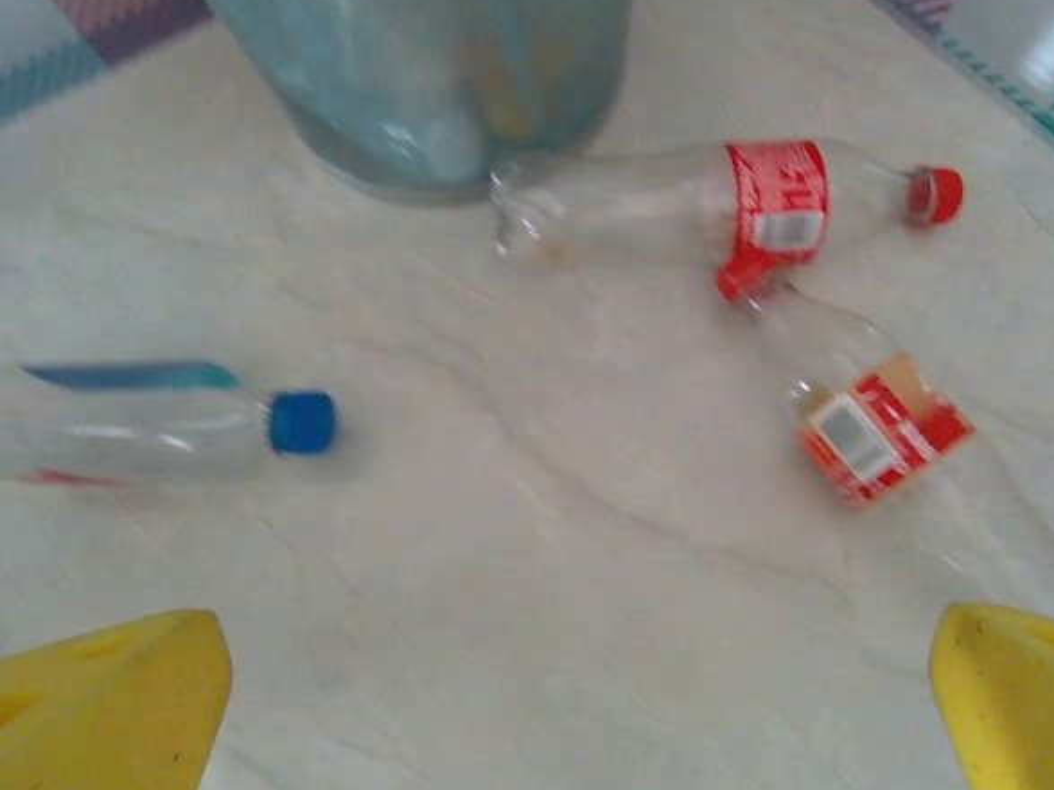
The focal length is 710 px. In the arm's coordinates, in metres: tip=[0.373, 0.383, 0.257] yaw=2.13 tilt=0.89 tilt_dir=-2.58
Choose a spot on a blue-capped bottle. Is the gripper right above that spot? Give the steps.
Blue-capped bottle: pixel (117, 422)
Spot straight below the gripper: (582, 685)
Offset right in the image ≈ -0.213 m
Offset up in the image ≈ 0.112 m
Image right, in the arm's axes = (cos(yaw), sin(yaw)) = (cos(2.13), sin(2.13)) = (-0.531, 0.848)
Image up, in the arm's axes = (-sin(yaw), cos(yaw)) = (-0.848, -0.531)
Move = offset right × image right + offset up × image up = -0.213 × (-0.531, 0.848) + 0.112 × (-0.848, -0.531) = (0.018, -0.240) m
New position = tip + move = (0.373, 0.383) + (0.018, -0.240) = (0.391, 0.143) m
Length of the move = √(0.018² + (-0.240)²) = 0.241 m
Lined up (within 0.02 m)? 0.241 ≥ 0.02, so no
